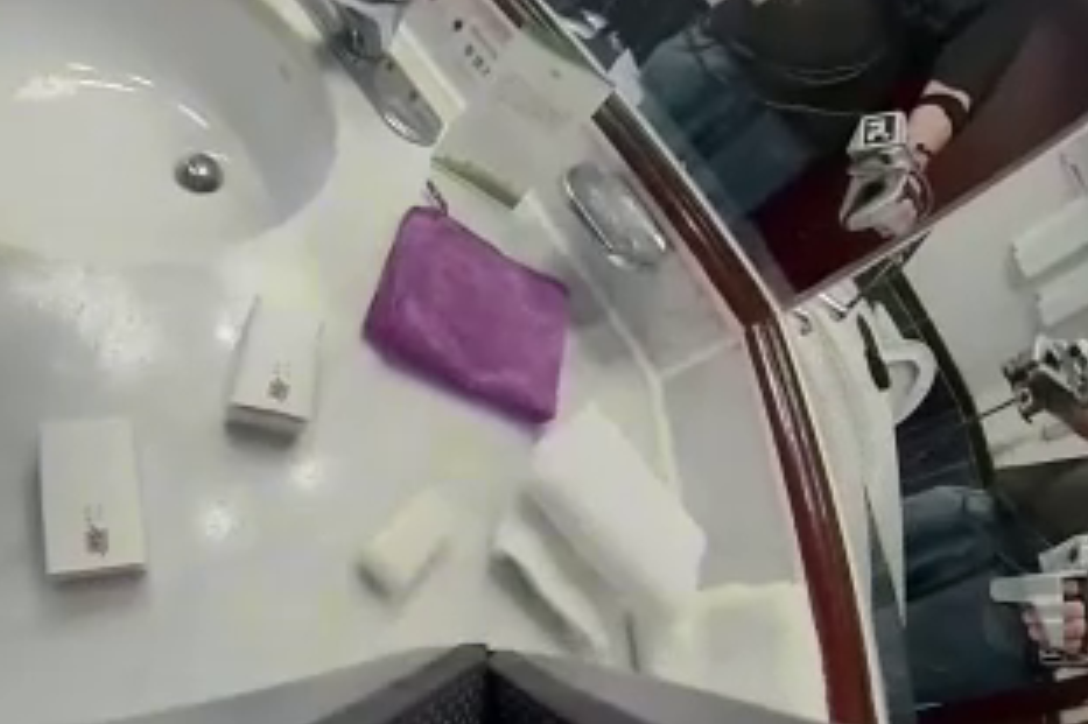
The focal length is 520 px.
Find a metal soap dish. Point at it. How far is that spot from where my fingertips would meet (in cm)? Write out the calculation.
Where the fingertips would meet: pixel (459, 626), depth ≈ 10.7 cm
Metal soap dish: pixel (599, 215), depth ≈ 41.0 cm
Forward = object depth − fingertip depth = 41.0 − 10.7 = 30.3 cm
Right of the fingertips ≈ 9.4 cm
Down from the fingertips ≈ -18.5 cm
Straight-line distance = √(forward² + right² + down²) = √(30.3² + 9.4² + (-18.5)²) = 36.7 cm
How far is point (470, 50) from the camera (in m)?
0.49
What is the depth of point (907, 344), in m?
1.71
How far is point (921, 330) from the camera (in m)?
1.75
